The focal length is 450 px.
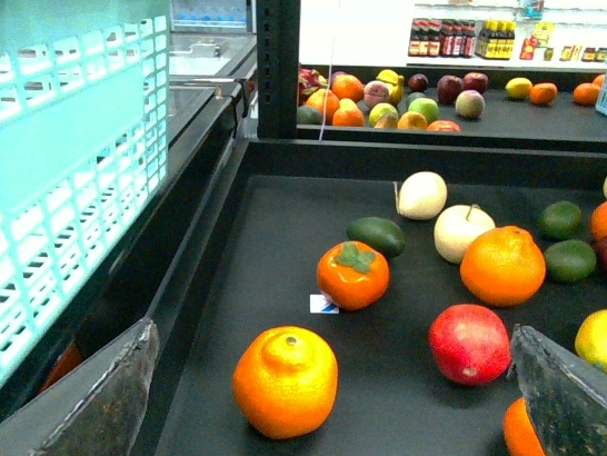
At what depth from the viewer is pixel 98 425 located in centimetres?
7.4

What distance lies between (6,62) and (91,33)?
67 millimetres

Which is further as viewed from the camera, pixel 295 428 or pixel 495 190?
pixel 495 190

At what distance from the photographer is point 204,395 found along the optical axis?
473 millimetres

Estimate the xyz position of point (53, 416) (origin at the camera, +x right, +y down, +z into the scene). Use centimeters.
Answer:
(-3.8, 2.9, 6.6)

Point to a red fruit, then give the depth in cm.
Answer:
(471, 343), 45.4 cm

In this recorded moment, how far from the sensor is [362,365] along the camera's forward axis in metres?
0.520

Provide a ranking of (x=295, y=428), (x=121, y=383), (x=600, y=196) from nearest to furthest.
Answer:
(x=121, y=383) < (x=295, y=428) < (x=600, y=196)

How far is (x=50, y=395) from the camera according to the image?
0.070 m

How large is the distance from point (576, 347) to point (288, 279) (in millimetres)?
376

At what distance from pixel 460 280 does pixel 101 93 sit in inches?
21.34

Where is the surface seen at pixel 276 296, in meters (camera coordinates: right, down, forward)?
(-0.039, 0.097, 0.627)

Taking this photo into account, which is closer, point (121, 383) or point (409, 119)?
point (121, 383)

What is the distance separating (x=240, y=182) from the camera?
0.834 metres

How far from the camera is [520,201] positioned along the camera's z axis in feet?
2.836

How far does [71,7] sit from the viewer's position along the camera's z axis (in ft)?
0.908

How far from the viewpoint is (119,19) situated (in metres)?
0.343

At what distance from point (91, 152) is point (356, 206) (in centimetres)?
57.2
